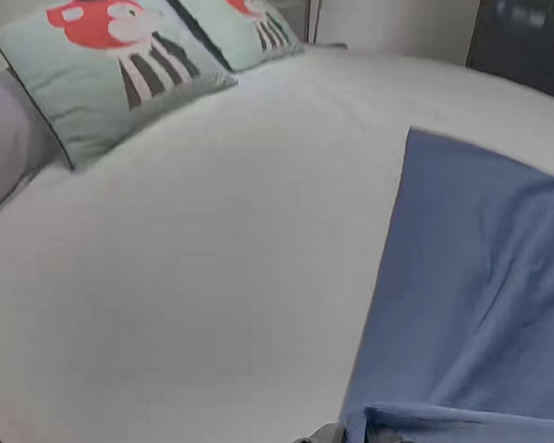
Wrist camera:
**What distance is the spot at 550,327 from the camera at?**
The camera is 15.4 cm from the spot at 550,327.

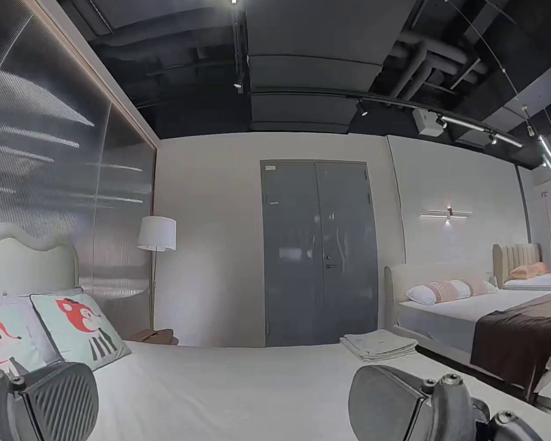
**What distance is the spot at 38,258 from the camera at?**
The camera is 90.5 cm from the spot at 38,258.

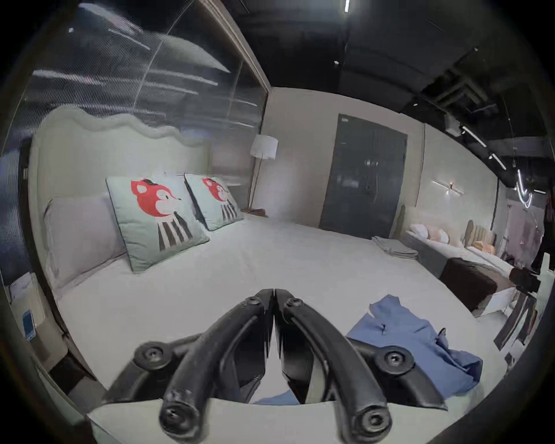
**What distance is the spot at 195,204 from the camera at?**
The camera is 95.2 cm from the spot at 195,204.

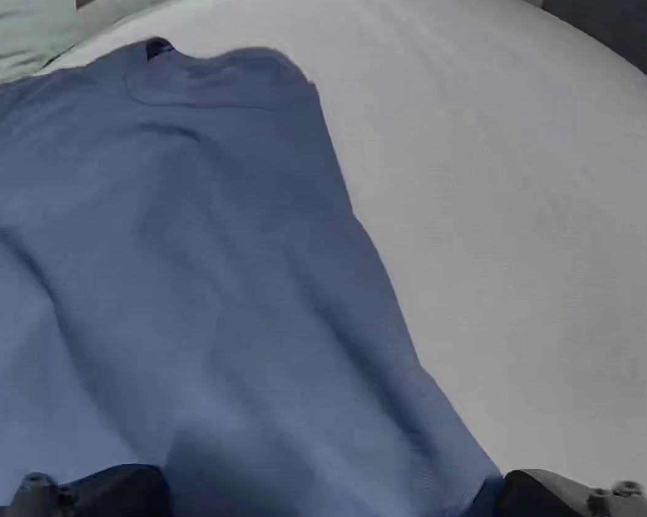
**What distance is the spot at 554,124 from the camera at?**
The camera is 26.6 cm from the spot at 554,124.

